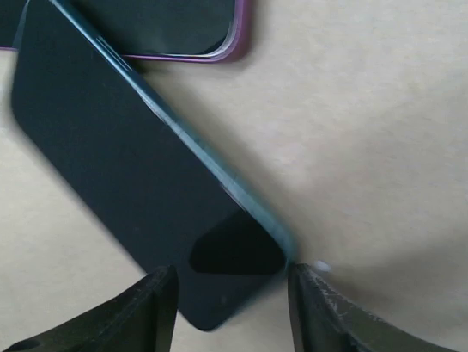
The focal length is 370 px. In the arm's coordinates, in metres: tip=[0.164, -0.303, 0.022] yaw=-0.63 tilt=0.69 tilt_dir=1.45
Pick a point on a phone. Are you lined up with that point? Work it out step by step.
Phone: pixel (174, 204)
Going straight down, the gripper lands at: (236, 271)
Offset right in the picture ≈ -0.026 m
Offset up in the picture ≈ 0.026 m
Picture right, in the arm's axes = (cos(yaw), sin(yaw)) = (cos(-0.63), sin(-0.63)) = (0.808, -0.589)
Picture up, in the arm's axes = (-sin(yaw), cos(yaw)) = (0.589, 0.808)
Move = offset right × picture right + offset up × picture up = -0.026 × (0.808, -0.589) + 0.026 × (0.589, 0.808) = (-0.006, 0.036) m
Goal = tip + move = (0.164, -0.303) + (-0.006, 0.036) = (0.158, -0.267) m
Distance to move = √((-0.006)² + 0.036²) = 0.036 m
Lined up (within 0.02 m)? 0.036 ≥ 0.02, so no
